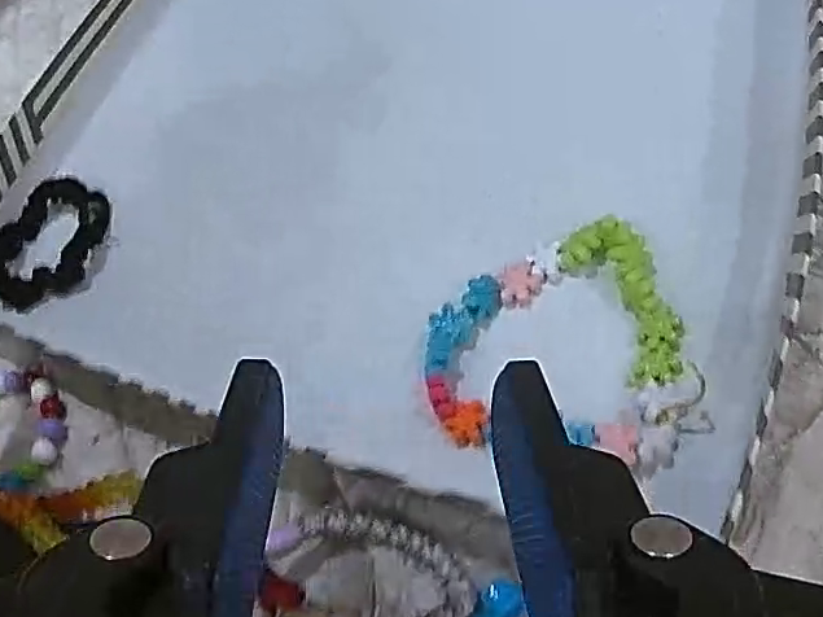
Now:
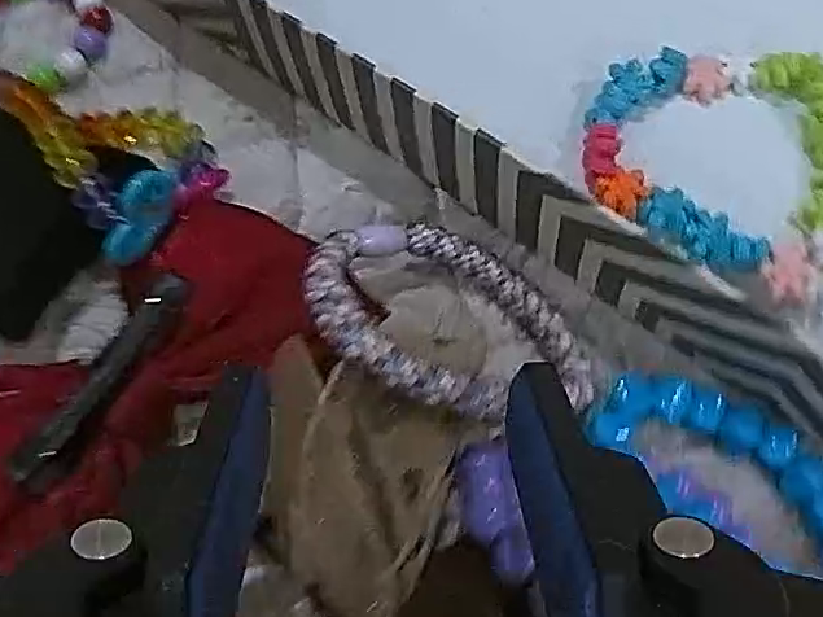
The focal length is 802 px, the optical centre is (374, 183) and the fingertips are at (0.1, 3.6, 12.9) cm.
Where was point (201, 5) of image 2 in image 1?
[114, 384]
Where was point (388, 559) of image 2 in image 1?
out of view
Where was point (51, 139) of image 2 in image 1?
[37, 534]
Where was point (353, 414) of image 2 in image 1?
out of view
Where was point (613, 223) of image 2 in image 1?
[459, 464]
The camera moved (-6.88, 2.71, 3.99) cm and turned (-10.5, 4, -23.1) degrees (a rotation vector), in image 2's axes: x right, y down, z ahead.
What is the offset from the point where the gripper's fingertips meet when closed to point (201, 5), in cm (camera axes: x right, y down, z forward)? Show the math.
In image 1: (114, 384)
Lens distortion: too large to triangulate
Depth ~ 21.1 cm
Right of the camera ~ -4.7 cm
Down from the camera ~ -4.8 cm
From the fingertips = (right, down, depth) - fingertips = (-4.7, -4.8, 21.1) - (0.1, 3.6, 12.9) = (-4.8, -8.4, 8.2) cm
Between the fingers? no
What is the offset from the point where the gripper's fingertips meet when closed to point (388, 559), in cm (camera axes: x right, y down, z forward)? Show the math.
In image 1: out of view, so can't triangulate
Depth ~ 12.0 cm
Right of the camera ~ 0.2 cm
Down from the camera ~ 6.1 cm
From the fingertips = (right, down, depth) - fingertips = (0.2, 6.1, 12.0) - (0.1, 3.6, 12.9) = (0.1, 2.5, -0.9) cm
Between the fingers? no
